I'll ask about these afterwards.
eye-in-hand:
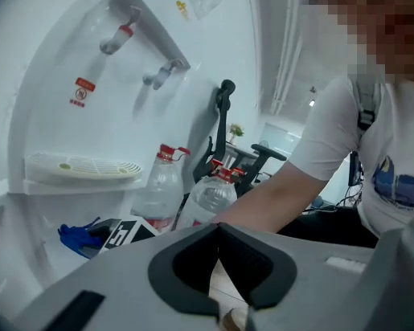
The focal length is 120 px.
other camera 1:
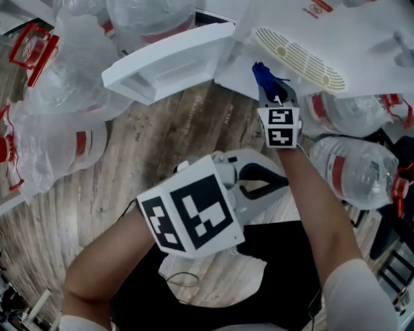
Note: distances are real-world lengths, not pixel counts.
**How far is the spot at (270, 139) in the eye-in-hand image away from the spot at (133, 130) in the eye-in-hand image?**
about 4138 millimeters

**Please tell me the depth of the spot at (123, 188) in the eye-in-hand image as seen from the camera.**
about 253 millimeters

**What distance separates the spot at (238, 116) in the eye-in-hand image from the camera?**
about 1769 millimeters

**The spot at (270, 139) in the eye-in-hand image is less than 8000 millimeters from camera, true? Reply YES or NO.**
YES

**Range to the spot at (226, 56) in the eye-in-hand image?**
about 815 millimeters

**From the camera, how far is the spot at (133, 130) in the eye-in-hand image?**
about 237 millimeters

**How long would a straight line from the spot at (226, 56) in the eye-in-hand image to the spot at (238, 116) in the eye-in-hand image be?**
about 1032 millimeters

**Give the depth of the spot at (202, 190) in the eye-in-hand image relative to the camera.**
about 543 millimeters

